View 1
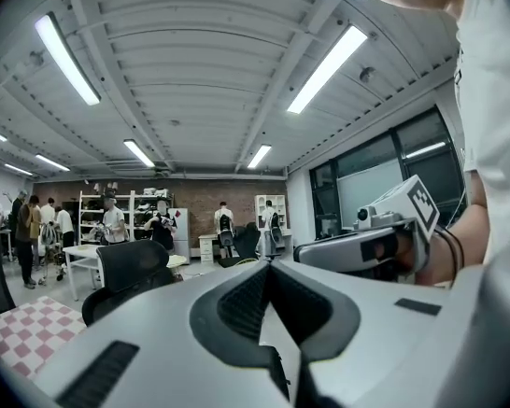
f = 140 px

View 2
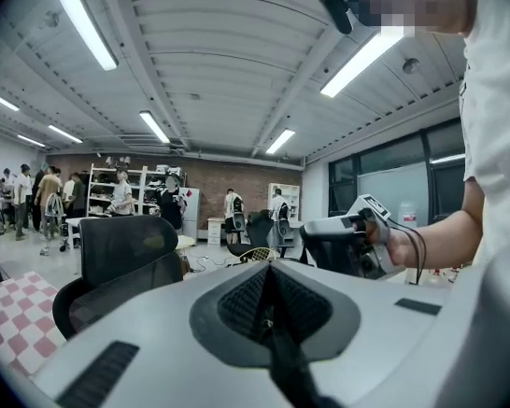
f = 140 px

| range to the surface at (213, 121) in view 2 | 267 centimetres |
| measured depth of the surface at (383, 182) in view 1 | 217 centimetres |
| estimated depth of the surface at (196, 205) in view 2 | 356 centimetres |
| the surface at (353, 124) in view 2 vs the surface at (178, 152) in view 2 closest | the surface at (353, 124) in view 2 |
